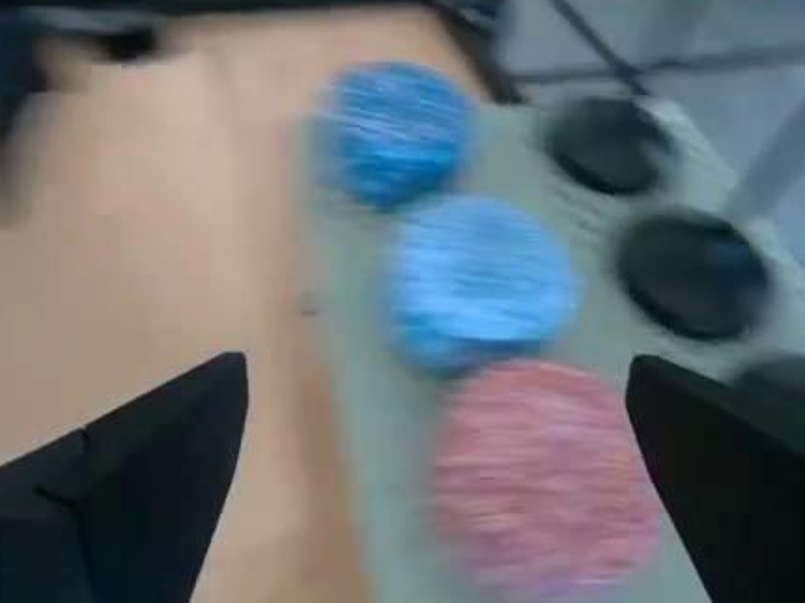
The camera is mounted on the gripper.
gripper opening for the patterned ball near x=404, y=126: 5.5 cm
